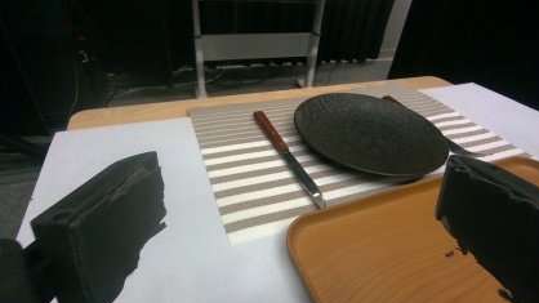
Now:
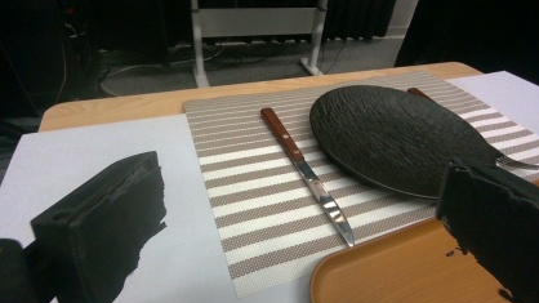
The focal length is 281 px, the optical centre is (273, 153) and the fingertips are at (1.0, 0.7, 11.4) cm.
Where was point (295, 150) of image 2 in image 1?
[281, 143]
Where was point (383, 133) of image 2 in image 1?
[357, 130]
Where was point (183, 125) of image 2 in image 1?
[188, 125]
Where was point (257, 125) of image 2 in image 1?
[250, 125]
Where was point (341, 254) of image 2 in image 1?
[314, 214]
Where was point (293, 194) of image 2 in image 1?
[278, 175]
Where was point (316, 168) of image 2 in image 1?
[299, 157]
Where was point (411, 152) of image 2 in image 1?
[380, 145]
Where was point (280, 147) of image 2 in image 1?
[269, 142]
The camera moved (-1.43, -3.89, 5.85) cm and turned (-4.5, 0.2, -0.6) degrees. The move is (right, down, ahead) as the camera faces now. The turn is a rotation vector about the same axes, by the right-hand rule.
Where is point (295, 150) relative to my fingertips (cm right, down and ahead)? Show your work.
Match in image 1: (281, 143)
Lens distortion: small
Corrected for the turn = (281, 143) rotated by (4.5, -0.2, 0.6) degrees = (280, 121)
Shift in y = 121 - 150 = -29 px
Pixels from centre = 121 - 153 = -32 px
Depth = (focal length * move down - pixels from centre * move ahead) / shift = (281 * (-3.89) - (-32) * 5.85) / (-29) = (-1093.09 - (-187.2)) / (-29) = -905.89 / (-29) = 31.2 cm
Right of the camera = (x - centre x) * depth / focal length = (295 - 273) * 31.2 / 281 = 2.4 cm
Down from the camera = (y - centre y) * depth / focal length = (150 - 153) * 31.2 / 281 = -0.3 cm
Offset = (right, down, depth) - fingertips = (2.4, -0.3, 31.2) - (1.0, 0.7, 11.4) = (1.4, -1.0, 19.8) cm
Is that point where the fingertips would close? no
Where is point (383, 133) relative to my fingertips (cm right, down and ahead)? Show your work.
Match in image 1: (357, 130)
Lens distortion: small
Corrected for the turn = (357, 130) rotated by (4.5, -0.2, 0.6) degrees = (357, 109)
Shift in x = 357 - 383 = -26 px
Pixels from centre = 357 - 273 = 84 px
Depth = (focal length * move right - pixels from centre * move ahead) / shift = (281 * (-1.43) - 84 * 5.85) / (-26) = (-401.83 - 491.4) / (-26) = -893.23 / (-26) = 34.4 cm
Right of the camera = (x - centre x) * depth / focal length = (383 - 273) * 34.4 / 281 = 13.5 cm
Down from the camera = (y - centre y) * depth / focal length = (133 - 153) * 34.4 / 281 = -2.4 cm
Offset = (right, down, depth) - fingertips = (13.5, -2.4, 34.4) - (1.0, 0.7, 11.4) = (12.5, -3.1, 23.0) cm
Is that point where the fingertips would close? no
